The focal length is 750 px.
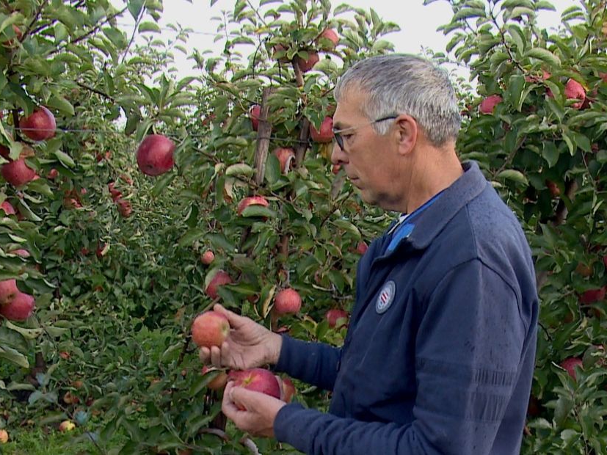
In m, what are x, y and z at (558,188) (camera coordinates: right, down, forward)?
(0.87, -0.13, 2.58)

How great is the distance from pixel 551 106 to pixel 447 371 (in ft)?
4.54

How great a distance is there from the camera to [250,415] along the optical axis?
1441mm

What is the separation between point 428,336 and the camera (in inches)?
45.8

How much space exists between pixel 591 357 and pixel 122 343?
9.68ft

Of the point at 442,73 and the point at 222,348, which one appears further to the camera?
the point at 222,348

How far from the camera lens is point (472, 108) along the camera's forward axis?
9.40ft

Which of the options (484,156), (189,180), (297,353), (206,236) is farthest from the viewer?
(189,180)

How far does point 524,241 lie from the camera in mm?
1316

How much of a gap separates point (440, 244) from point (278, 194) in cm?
93

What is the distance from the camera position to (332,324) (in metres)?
2.36

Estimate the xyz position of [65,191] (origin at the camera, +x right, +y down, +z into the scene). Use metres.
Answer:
(-1.27, -0.19, 3.98)

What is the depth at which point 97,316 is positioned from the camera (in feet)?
14.0

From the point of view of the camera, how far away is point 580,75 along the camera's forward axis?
7.98 ft

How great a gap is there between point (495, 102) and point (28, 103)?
157 cm

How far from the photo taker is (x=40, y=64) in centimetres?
168

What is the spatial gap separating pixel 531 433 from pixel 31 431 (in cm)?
310

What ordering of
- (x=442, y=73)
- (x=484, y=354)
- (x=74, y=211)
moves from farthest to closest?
(x=74, y=211) > (x=442, y=73) > (x=484, y=354)

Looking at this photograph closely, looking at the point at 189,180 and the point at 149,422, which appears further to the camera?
the point at 189,180

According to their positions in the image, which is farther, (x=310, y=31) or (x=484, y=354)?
(x=310, y=31)

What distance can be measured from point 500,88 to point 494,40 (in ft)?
0.71

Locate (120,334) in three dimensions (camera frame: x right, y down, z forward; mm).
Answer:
(-1082, 629, 4393)

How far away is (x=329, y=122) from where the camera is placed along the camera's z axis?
2109 mm
